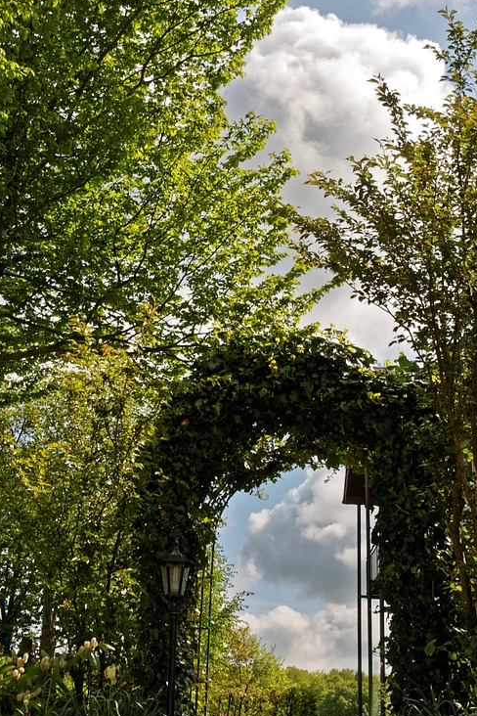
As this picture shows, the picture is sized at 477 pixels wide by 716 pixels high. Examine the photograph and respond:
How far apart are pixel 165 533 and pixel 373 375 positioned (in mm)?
2895

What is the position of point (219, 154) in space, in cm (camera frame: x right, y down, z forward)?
(-35, -368, 1694)

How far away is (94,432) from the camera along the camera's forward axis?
1030 cm

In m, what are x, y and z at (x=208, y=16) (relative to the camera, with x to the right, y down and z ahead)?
(-0.53, -5.97, 16.38)

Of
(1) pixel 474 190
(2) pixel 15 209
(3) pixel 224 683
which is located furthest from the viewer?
(3) pixel 224 683

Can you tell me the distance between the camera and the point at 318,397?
34.6ft

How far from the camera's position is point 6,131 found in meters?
14.7

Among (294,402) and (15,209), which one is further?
(15,209)

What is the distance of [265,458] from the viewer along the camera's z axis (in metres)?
11.1

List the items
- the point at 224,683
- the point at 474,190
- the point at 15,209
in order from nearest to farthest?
the point at 474,190
the point at 15,209
the point at 224,683

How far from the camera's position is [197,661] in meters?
10.4

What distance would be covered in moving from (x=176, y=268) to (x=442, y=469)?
24.3ft

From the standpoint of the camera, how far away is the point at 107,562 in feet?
33.4

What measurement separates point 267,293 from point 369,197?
261 inches

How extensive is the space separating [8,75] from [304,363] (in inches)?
258

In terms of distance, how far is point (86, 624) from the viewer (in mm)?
9842

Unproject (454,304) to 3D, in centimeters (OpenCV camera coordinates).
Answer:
(211, -52, 932)

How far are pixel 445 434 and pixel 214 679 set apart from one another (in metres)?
18.5

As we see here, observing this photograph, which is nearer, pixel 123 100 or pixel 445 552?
pixel 445 552

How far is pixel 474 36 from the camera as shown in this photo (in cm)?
1020

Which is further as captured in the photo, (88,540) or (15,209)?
(15,209)

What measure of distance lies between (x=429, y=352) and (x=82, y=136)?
7.85m

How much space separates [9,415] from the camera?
21.1 m
